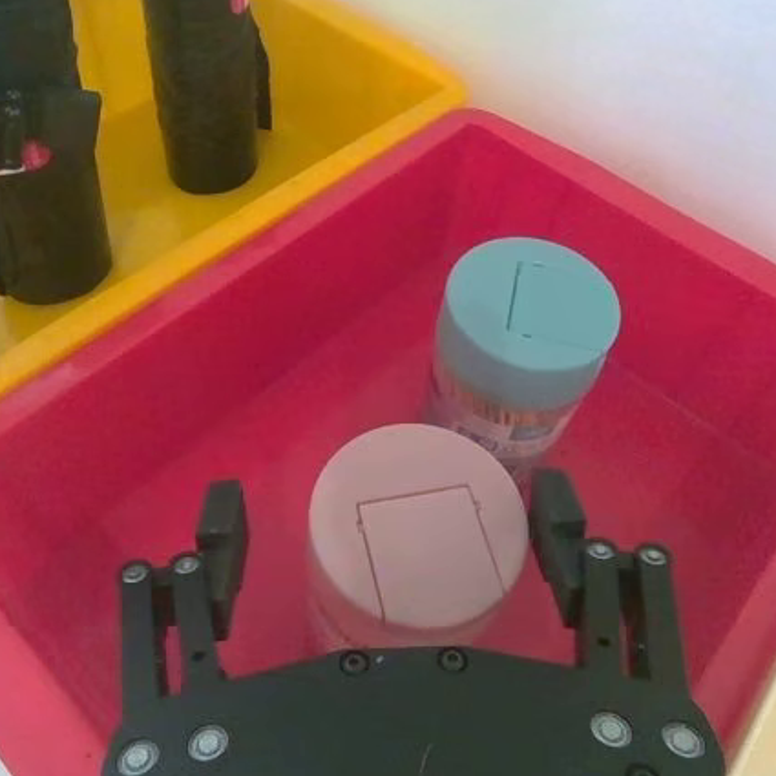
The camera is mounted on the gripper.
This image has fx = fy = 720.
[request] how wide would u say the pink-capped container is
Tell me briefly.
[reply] Maybe 48 mm.
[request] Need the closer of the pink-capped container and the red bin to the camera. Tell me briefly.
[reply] The pink-capped container.
